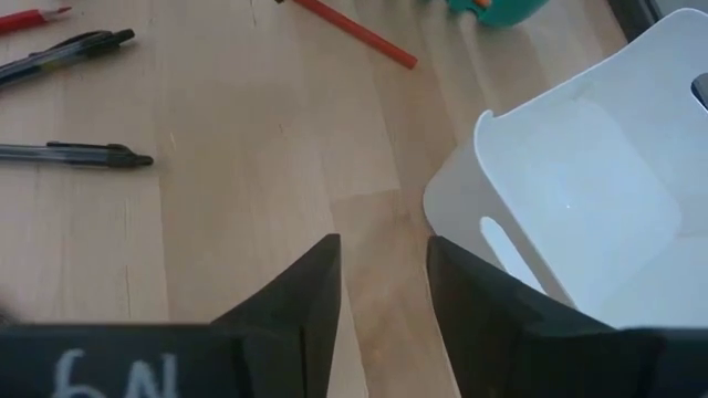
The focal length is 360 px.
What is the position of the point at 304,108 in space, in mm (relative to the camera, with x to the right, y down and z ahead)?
(-31, -58, 232)

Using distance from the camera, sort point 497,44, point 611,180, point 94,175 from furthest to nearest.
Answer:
point 497,44
point 611,180
point 94,175

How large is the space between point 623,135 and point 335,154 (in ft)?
0.731

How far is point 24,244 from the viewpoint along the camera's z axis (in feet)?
0.583

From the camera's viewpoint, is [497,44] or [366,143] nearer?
[366,143]

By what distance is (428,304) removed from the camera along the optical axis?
0.209 meters

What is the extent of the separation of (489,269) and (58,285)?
0.201m

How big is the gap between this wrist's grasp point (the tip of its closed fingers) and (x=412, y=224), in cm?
11.6

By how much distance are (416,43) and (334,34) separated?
0.202 ft

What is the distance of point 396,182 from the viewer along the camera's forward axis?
229mm

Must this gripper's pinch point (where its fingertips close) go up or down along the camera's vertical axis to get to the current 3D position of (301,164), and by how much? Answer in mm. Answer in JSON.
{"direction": "up", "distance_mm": 40}

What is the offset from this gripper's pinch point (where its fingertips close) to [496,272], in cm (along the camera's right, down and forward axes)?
(2.2, -0.2, -2.8)

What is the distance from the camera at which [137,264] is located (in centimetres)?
18.5

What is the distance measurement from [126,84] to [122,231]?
0.090 metres

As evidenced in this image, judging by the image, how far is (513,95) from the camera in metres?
0.270

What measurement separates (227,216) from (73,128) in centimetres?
9.9

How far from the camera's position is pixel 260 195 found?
20.9cm

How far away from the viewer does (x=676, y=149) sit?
24.9 cm

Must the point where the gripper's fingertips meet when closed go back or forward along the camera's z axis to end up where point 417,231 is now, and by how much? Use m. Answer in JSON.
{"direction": "forward", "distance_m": 0.112}

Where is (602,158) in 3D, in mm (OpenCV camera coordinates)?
(185, -30, 263)

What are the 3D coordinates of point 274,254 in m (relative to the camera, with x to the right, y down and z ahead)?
(-0.043, 0.031, 0.200)

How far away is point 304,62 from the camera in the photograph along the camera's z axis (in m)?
0.242

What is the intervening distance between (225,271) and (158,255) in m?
0.035

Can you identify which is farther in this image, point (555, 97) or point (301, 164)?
point (555, 97)

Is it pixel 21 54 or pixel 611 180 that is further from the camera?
pixel 611 180

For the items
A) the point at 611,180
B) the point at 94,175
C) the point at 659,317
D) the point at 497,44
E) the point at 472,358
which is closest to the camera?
the point at 472,358

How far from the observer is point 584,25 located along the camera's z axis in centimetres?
30.9
